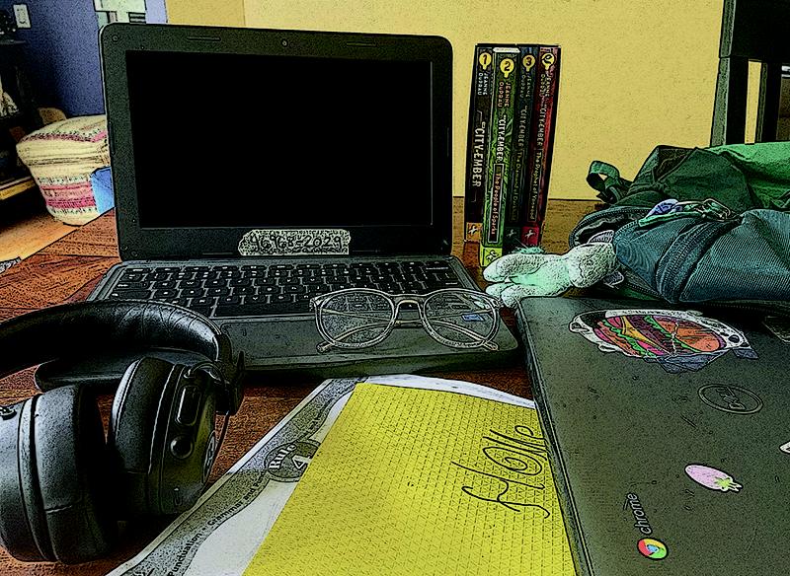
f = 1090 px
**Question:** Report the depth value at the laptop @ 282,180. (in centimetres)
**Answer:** roughly 89.0 cm

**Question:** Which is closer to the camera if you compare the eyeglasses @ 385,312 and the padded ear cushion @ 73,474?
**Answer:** the padded ear cushion

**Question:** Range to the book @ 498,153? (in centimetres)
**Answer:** roughly 87.3 cm

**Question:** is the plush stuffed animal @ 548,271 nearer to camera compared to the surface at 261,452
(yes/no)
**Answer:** no

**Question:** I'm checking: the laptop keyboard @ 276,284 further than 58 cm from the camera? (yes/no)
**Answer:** yes

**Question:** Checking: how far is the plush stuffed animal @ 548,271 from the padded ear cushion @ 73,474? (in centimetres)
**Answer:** roughly 38.2 cm

